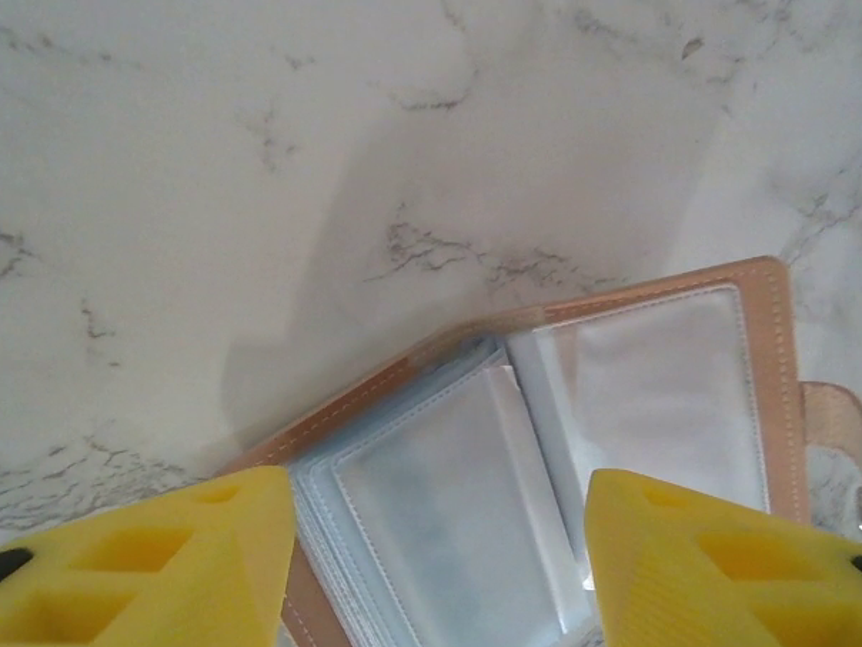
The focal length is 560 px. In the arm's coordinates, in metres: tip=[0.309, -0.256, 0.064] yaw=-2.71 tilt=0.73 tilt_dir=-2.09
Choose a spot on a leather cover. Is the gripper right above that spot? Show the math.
Leather cover: at (758, 279)
Going straight down, the gripper lands at: (344, 439)
Error right in the image ≈ 0.084 m
Error up in the image ≈ 0.036 m
Image right, in the arm's axes = (cos(yaw), sin(yaw)) = (cos(-2.71), sin(-2.71)) = (-0.908, -0.418)
Image up, in the arm's axes = (-sin(yaw), cos(yaw)) = (0.418, -0.908)
Move = error right × image right + error up × image up = 0.084 × (-0.908, -0.418) + 0.036 × (0.418, -0.908) = (-0.061, -0.068) m
Goal = tip + move = (0.309, -0.256) + (-0.061, -0.068) = (0.248, -0.324) m
Distance to move = √((-0.061)² + (-0.068)²) = 0.091 m
Lined up (within 0.02 m)? 0.091 ≥ 0.02, so no
